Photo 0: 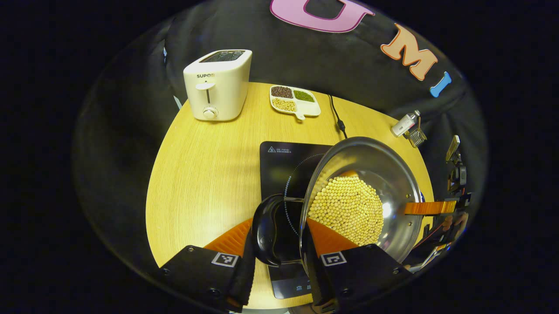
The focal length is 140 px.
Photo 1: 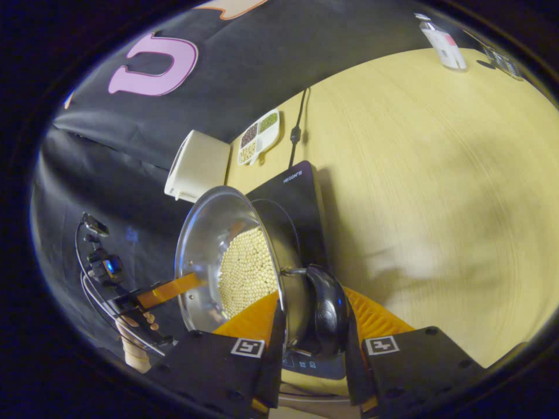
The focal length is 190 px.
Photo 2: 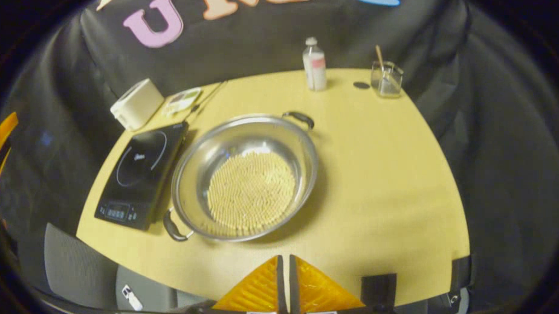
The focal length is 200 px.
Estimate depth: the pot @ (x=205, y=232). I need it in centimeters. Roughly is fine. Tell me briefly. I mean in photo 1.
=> The camera is 29 centimeters from the pot @ (x=205, y=232).
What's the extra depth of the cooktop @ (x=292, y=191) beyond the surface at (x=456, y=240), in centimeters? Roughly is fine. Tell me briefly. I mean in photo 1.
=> Just about 13 centimeters.
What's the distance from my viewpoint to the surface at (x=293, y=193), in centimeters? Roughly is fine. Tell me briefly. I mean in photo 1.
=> The surface at (x=293, y=193) sits about 26 centimeters away.
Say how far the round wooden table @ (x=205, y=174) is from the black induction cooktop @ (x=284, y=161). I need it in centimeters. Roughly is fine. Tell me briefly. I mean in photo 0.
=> 15 centimeters
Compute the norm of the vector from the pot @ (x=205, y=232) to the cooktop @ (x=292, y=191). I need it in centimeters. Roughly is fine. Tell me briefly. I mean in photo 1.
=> The distance is about 16 centimeters.
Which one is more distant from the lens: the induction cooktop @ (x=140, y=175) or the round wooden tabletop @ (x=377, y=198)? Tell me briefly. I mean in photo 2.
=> The induction cooktop lies farther out.
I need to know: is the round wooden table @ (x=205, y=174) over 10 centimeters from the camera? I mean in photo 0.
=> yes
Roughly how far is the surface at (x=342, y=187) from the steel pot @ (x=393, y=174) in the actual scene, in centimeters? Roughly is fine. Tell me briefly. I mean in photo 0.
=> About 11 centimeters, straight-line.
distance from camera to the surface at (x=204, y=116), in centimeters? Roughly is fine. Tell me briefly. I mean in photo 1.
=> Around 49 centimeters.
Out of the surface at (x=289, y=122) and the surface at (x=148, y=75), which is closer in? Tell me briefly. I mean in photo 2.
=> It looks like the surface at (x=289, y=122) is nearer.
